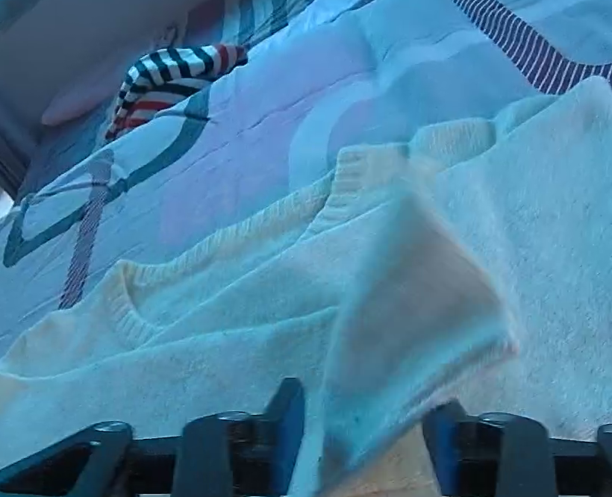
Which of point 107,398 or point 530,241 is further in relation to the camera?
point 107,398

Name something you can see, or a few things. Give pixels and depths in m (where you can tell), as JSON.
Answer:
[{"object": "sweater", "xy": [551, 227], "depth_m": 0.194}, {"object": "blurred sleeve", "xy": [409, 311]}, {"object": "striped garment", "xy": [171, 79], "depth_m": 0.905}]

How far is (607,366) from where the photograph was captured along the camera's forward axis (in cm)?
15.0

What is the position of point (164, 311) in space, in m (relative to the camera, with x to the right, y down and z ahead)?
(-0.076, 0.033, 0.292)

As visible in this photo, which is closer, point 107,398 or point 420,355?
point 420,355

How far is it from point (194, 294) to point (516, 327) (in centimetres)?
17.3

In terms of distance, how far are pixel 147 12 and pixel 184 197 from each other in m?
1.701

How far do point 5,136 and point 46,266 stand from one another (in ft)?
5.908

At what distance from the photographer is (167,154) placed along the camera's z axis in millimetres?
420

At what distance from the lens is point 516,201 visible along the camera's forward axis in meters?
0.211

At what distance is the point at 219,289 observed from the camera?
0.278 m

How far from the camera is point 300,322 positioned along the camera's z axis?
22.4cm

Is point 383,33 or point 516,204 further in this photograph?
point 383,33

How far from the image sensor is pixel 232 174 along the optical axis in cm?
34.8

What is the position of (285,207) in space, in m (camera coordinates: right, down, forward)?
(-0.011, -0.021, 0.288)

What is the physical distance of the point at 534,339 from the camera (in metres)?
0.163

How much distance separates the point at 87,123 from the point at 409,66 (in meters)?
1.460

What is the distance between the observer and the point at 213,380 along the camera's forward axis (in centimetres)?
22.8
